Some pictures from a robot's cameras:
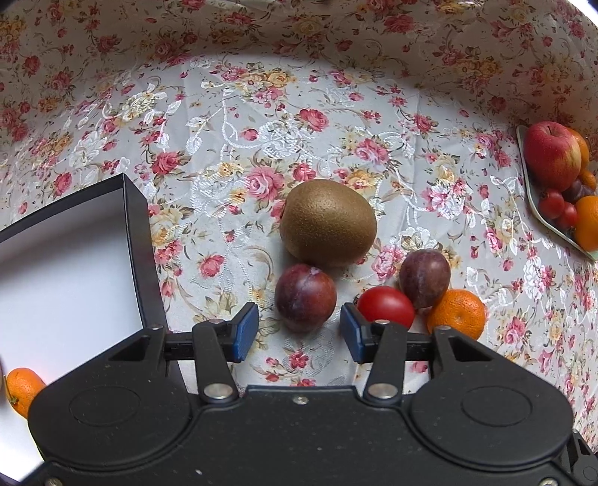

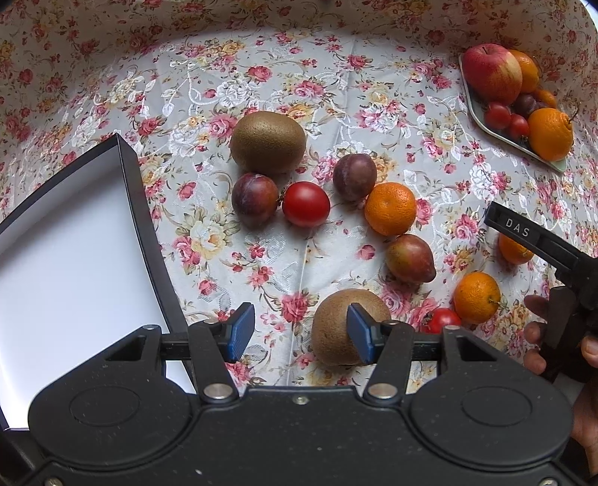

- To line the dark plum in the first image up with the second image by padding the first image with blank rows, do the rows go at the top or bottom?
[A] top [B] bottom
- B
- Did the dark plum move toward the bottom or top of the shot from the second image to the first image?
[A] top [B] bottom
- B
